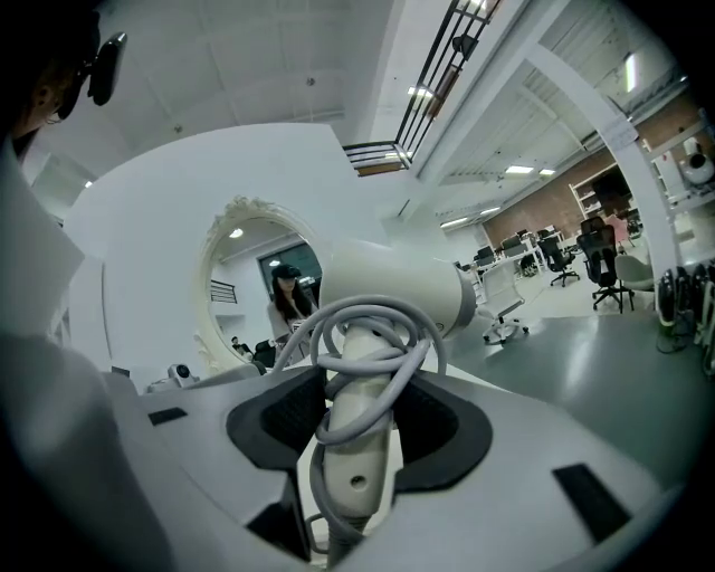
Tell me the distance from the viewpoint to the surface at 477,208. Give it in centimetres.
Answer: ~413.3 cm
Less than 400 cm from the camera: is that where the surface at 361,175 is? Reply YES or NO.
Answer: YES
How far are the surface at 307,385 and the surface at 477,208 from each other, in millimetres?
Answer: ~5808 mm
